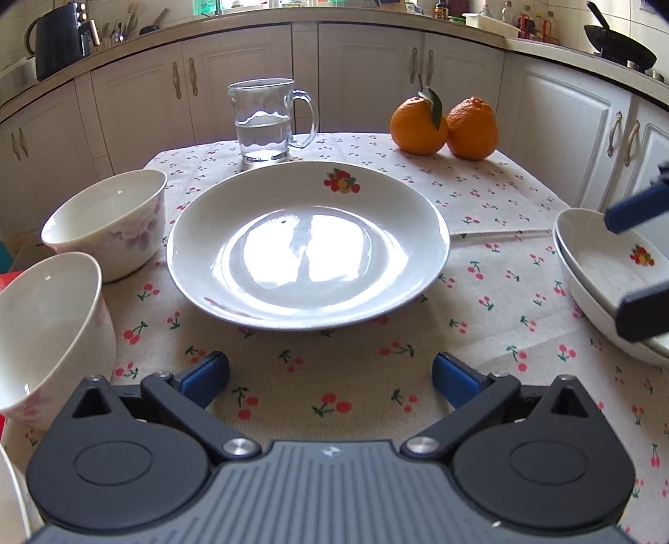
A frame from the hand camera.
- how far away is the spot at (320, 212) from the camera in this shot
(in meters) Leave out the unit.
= 0.25
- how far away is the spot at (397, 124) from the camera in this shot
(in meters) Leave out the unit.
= 0.36
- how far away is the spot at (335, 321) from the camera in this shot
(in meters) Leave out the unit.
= 0.13
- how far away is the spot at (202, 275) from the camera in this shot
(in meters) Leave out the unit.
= 0.18
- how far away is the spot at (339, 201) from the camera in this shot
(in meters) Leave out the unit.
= 0.26
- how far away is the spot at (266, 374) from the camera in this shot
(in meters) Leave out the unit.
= 0.15
